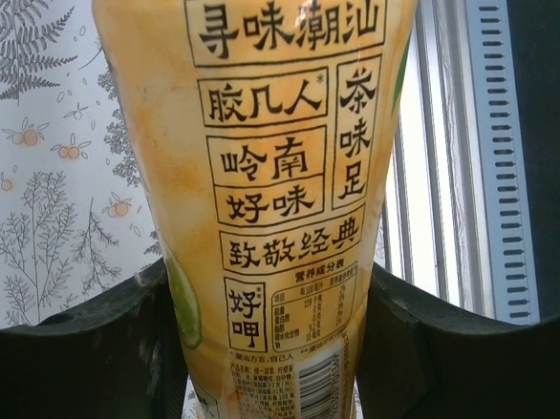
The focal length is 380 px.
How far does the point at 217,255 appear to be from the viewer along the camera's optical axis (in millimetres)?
69

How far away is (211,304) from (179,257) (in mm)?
12

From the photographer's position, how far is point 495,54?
0.342 metres

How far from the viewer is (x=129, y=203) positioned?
0.301 m

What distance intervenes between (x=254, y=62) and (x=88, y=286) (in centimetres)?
29.8

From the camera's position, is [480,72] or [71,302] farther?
[480,72]

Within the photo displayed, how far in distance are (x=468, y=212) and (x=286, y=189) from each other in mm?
315

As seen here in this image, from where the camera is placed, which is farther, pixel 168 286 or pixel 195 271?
pixel 168 286

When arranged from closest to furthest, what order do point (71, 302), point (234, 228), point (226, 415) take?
1. point (234, 228)
2. point (226, 415)
3. point (71, 302)

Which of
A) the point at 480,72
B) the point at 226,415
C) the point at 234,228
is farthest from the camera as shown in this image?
the point at 480,72

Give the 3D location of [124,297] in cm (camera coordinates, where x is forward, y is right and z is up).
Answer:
(8.5, -3.6, -2.0)

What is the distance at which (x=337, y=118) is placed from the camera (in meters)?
0.058

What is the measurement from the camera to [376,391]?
0.099 meters

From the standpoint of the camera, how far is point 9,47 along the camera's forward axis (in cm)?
29.8

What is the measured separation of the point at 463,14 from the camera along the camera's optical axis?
1.118 ft

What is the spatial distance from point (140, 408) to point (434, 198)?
0.301 metres

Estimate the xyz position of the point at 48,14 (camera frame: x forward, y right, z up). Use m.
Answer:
(0.302, -0.195, 0.164)

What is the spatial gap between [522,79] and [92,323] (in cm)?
40.0

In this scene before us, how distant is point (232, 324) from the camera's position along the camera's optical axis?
0.253 feet

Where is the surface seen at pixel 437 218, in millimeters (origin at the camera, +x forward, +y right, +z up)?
(328, 136, -7)

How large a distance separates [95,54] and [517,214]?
39.0cm

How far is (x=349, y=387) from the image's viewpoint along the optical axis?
0.101m

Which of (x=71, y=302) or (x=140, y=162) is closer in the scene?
(x=140, y=162)
